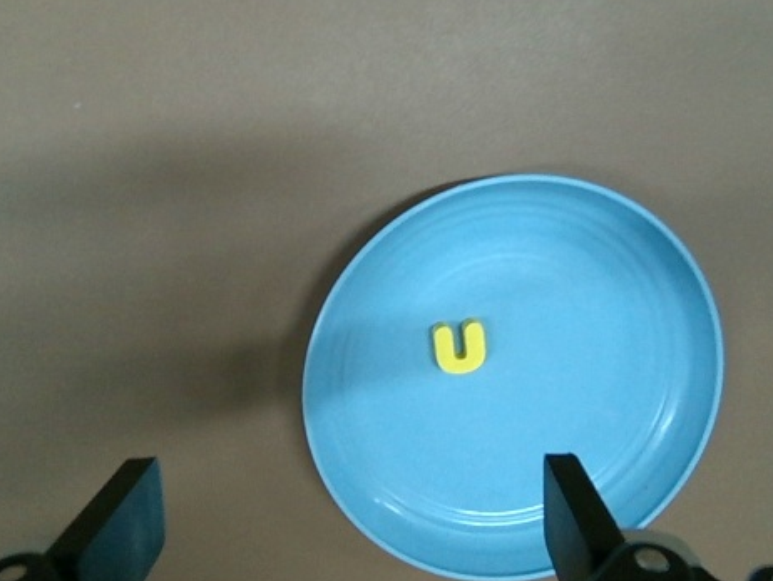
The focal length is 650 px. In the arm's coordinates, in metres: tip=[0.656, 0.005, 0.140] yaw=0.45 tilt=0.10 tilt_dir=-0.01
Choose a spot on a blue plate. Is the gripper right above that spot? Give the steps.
Blue plate: pixel (591, 305)
Where the gripper would land: (344, 318)
Gap right in the image: about 0.119 m
Gap up in the image: about -0.003 m
Image right, in the arm's axes = (cos(yaw), sin(yaw)) = (cos(0.45), sin(0.45)) = (0.900, 0.435)
Image up, in the arm's axes = (-sin(yaw), cos(yaw)) = (-0.435, 0.900)
Move = gap right * image right + gap up * image up = 0.119 * (0.900, 0.435) + (-0.003) * (-0.435, 0.900) = (0.108, 0.049) m
Target = tip + move = (0.656, 0.005) + (0.108, 0.049) = (0.764, 0.054) m
Length of the move = sqrt(0.108^2 + 0.049^2) = 0.119 m
Lined up (within 0.02 m)? 0.119 >= 0.02, so no
